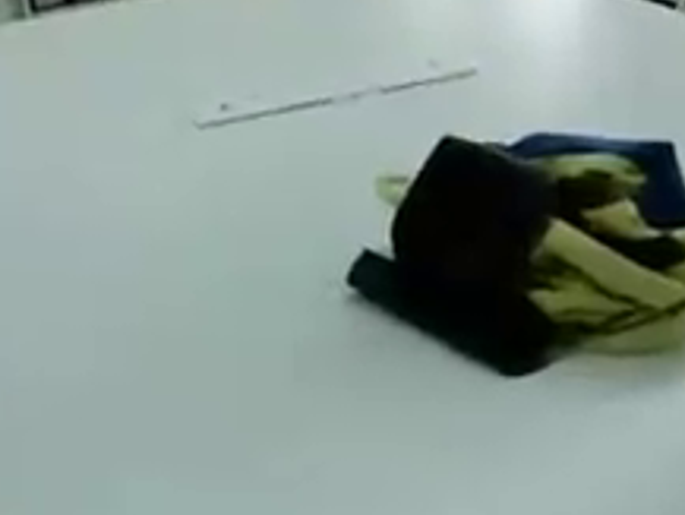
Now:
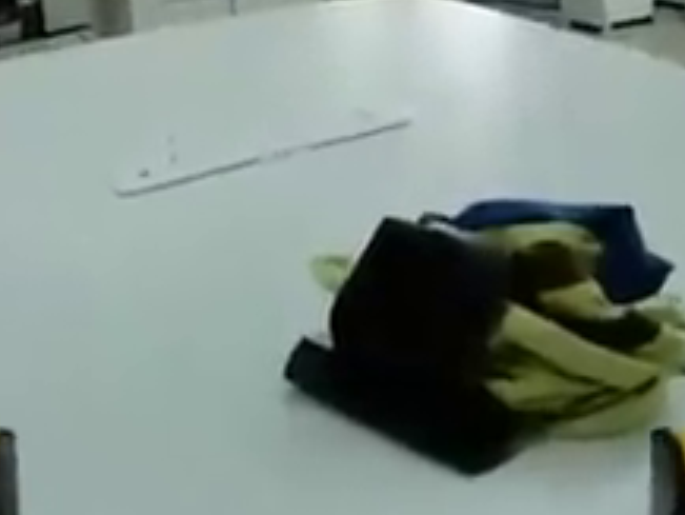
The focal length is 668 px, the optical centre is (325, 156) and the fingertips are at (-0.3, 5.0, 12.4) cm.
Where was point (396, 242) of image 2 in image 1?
[452, 159]
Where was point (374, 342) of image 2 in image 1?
[428, 255]
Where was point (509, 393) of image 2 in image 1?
[549, 303]
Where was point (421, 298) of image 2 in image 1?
[473, 215]
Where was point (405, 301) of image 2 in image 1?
[458, 217]
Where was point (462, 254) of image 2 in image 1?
[513, 174]
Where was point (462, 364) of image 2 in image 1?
[508, 277]
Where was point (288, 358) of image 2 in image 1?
[351, 268]
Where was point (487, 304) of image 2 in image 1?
[533, 220]
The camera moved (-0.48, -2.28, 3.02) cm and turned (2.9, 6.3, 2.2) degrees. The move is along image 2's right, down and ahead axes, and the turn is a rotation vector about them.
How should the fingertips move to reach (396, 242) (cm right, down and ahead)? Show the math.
In image 1: (452, 159)
Lens distortion: small
Without the rotation = (452, 159) rotated by (-2.9, -6.3, -2.2) degrees = (378, 189)
Disparity in y = 189 - 242 = -53 px
Pixels from centre = 189 - 156 = 33 px
Depth = (focal length · move down - pixels from centre · move ahead) / disparity = (668 · (-2.28) - 33 · 3.02) / (-53) = (-1523.04 - 99.66) / (-53) = -1622.7 / (-53) = 30.6 cm
Right of the camera = (x - centre x) · depth / focal length = (396 - 325) · 30.6 / 668 = 3.3 cm
Down from the camera = (y - centre y) · depth / focal length = (242 - 156) · 30.6 / 668 = 3.9 cm
From the fingertips = (right, down, depth) - fingertips = (3.3, 3.9, 30.6) - (-0.3, 5.0, 12.4) = (3.6, -1.1, 18.2) cm
Would closing now pinch that exact spot? no
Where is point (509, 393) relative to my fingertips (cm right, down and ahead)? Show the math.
In image 1: (549, 303)
Lens distortion: too large to triangulate
Depth ≈ 28.3 cm
Right of the camera ≈ 8.4 cm
Down from the camera ≈ 10.8 cm
From the fingertips = (right, down, depth) - fingertips = (8.4, 10.8, 28.3) - (-0.3, 5.0, 12.4) = (8.7, 5.8, 15.9) cm
Would closing now pinch that exact spot? no
